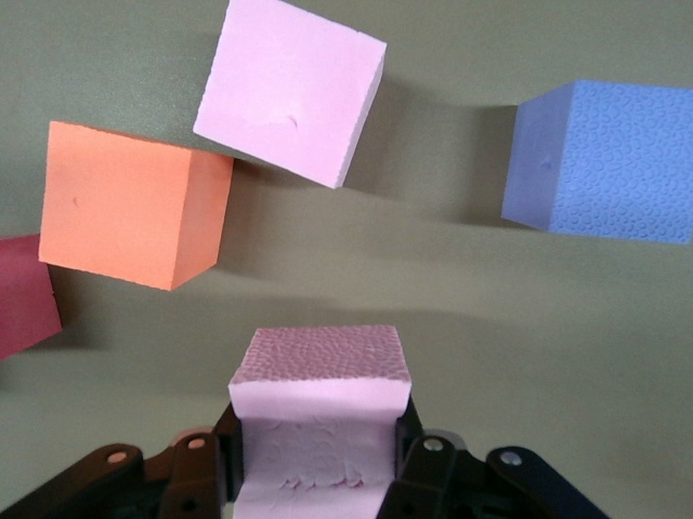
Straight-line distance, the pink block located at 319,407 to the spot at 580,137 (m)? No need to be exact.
0.14 metres
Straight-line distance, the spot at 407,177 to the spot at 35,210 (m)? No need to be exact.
0.21 metres
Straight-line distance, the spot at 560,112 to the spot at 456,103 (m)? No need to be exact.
0.06 metres
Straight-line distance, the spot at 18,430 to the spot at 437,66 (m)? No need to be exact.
0.34 metres
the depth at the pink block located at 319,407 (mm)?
132 millimetres
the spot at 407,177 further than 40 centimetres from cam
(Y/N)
N
